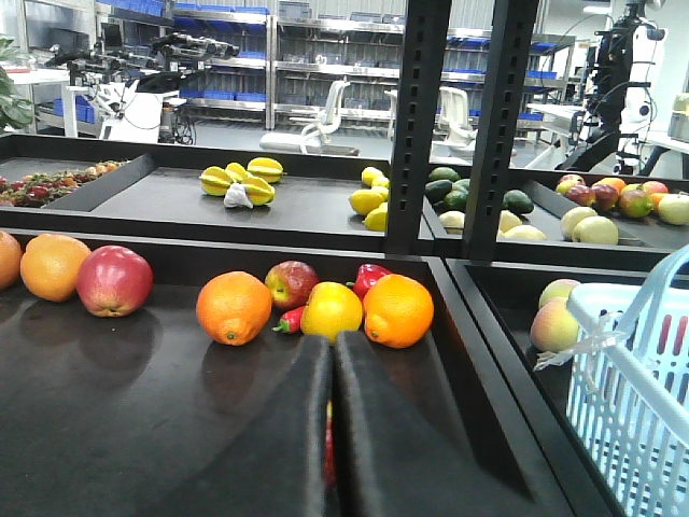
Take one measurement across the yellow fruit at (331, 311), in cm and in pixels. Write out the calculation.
True size ≈ 7.1 cm
Edges: (307, 303), (360, 321)
Size in the image = √((360 - 307)² + (321 - 303)²) = 56 px
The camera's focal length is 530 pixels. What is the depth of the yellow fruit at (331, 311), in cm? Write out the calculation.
Distance from the camera = focal length · true size / size in the image = 530 · 7.1 / 56 = 67.2 cm
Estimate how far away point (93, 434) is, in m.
0.51
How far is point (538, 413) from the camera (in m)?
0.48
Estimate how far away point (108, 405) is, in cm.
55.6
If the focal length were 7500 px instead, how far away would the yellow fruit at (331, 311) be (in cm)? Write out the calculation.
Distance from the camera = focal length · true size / size in the image = 7500 · 7.1 / 56 = 950.9 cm
